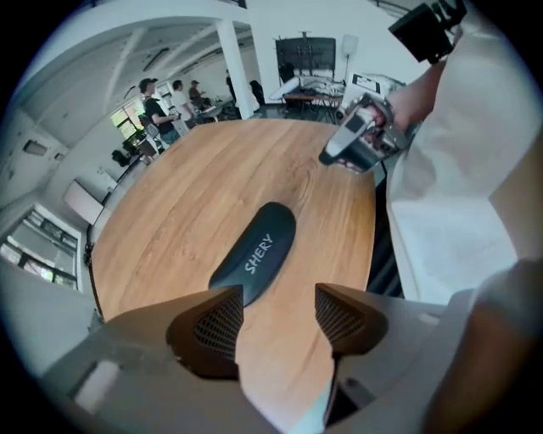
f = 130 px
[INFO] pixel [213, 195] vs pixel [356, 302] closest: Pixel [356, 302]
[INFO] pixel [254, 147] vs pixel [168, 279] nearer: Pixel [168, 279]
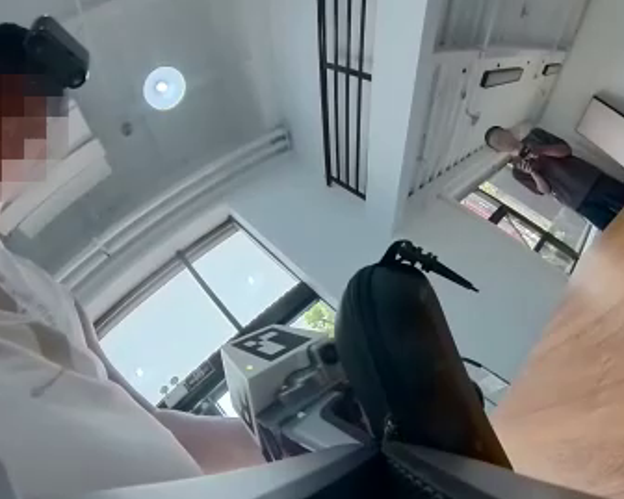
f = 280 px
[INFO] pixel [550, 210] vs pixel [186, 373] closest: Pixel [186, 373]
[INFO] pixel [320, 229] vs pixel [396, 89] nearer: Pixel [396, 89]
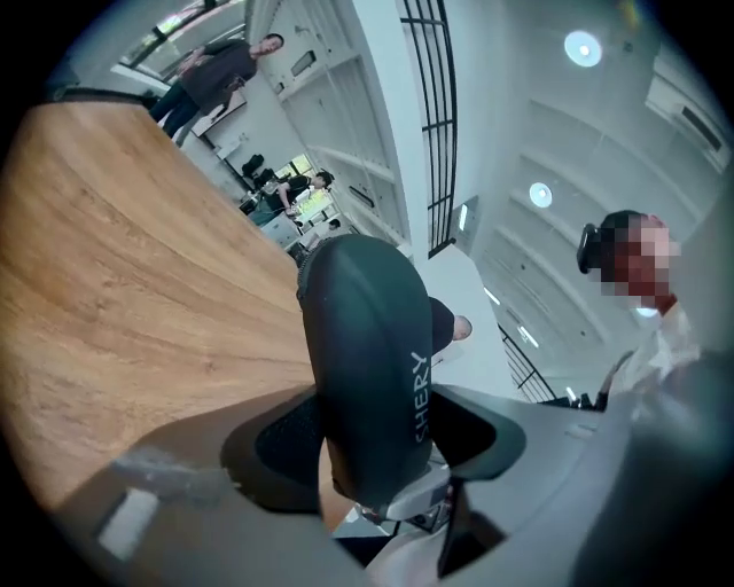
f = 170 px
[INFO] pixel [303, 365] vs pixel [297, 147] closest: Pixel [303, 365]
[INFO] pixel [350, 399] vs pixel [515, 187] nearer: Pixel [350, 399]
